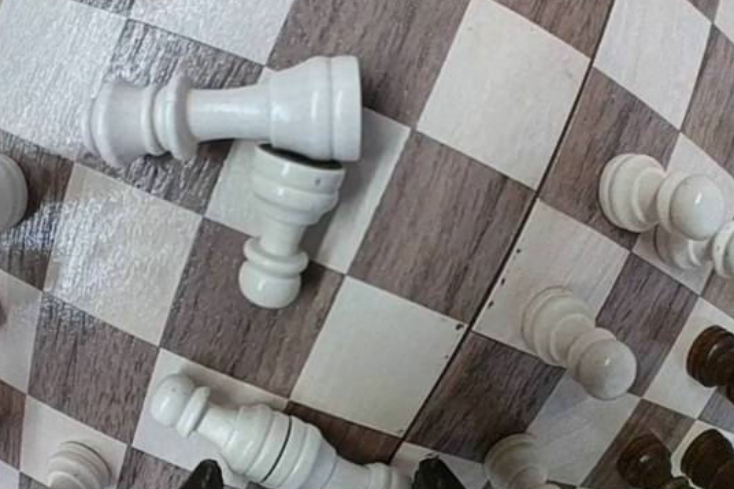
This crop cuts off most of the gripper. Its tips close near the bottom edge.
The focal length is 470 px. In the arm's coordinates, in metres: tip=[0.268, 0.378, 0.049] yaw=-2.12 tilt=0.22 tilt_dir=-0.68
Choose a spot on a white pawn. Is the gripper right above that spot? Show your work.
White pawn: at (281, 452)
Spot straight below the gripper: (320, 483)
Offset right in the picture ≈ -0.008 m
Offset up in the picture ≈ 0.013 m
Picture right, in the arm's axes = (cos(yaw), sin(yaw)) = (cos(-2.12), sin(-2.12)) = (-0.522, -0.853)
Picture up, in the arm's axes = (-sin(yaw), cos(yaw)) = (0.853, -0.522)
Move = offset right * picture right + offset up * picture up = -0.008 * (-0.522, -0.853) + 0.013 * (0.853, -0.522) = (0.015, 0.000) m
Target = tip + move = (0.268, 0.378) + (0.015, 0.000) = (0.283, 0.378) m
Distance to move = sqrt(0.015^2 + 0.000^2) = 0.015 m
Lined up (within 0.02 m)? 0.015 < 0.02, so yes
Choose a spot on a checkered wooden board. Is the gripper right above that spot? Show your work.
Checkered wooden board: at (530, 48)
Spot straight below the gripper: (320, 483)
Offset right in the picture ≈ 0.042 m
Offset up in the picture ≈ 0.091 m
Picture right, in the arm's axes = (cos(yaw), sin(yaw)) = (cos(-2.12), sin(-2.12)) = (-0.522, -0.853)
Picture up, in the arm's axes = (-sin(yaw), cos(yaw)) = (0.853, -0.522)
Move = offset right * picture right + offset up * picture up = 0.042 * (-0.522, -0.853) + 0.091 * (0.853, -0.522) = (0.056, -0.083) m
Target = tip + move = (0.268, 0.378) + (0.056, -0.083) = (0.324, 0.295) m
Distance to move = sqrt(0.056^2 + (-0.083)^2) = 0.100 m
Lined up (within 0.02 m)? 0.100 >= 0.02, so no
